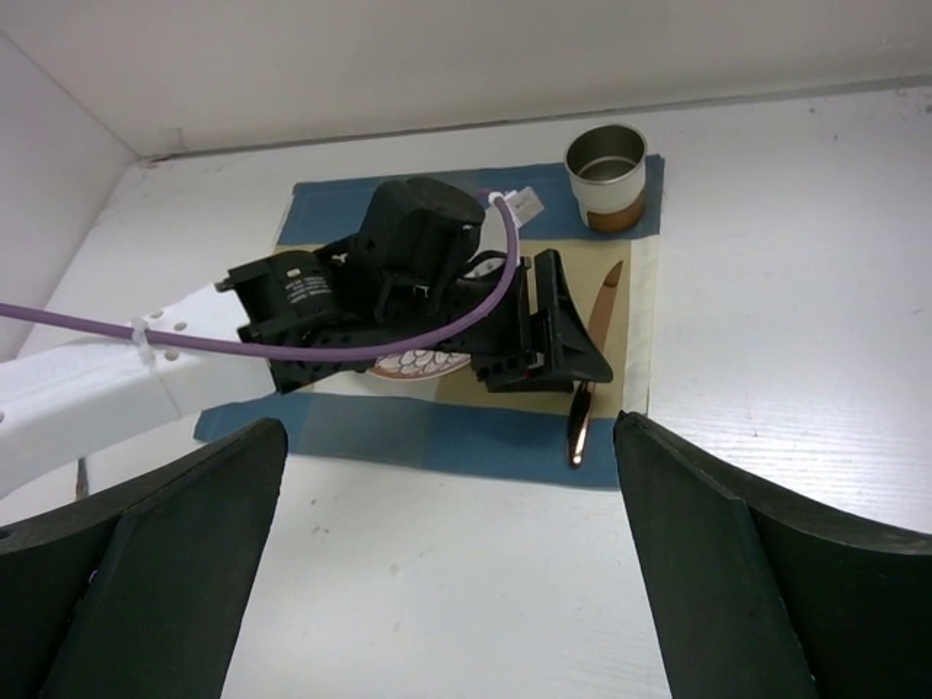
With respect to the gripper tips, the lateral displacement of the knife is 13 centimetres right.
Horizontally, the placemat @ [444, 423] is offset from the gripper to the left.
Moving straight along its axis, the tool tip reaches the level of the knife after 30 centimetres.
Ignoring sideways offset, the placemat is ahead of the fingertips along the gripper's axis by 22 centimetres.
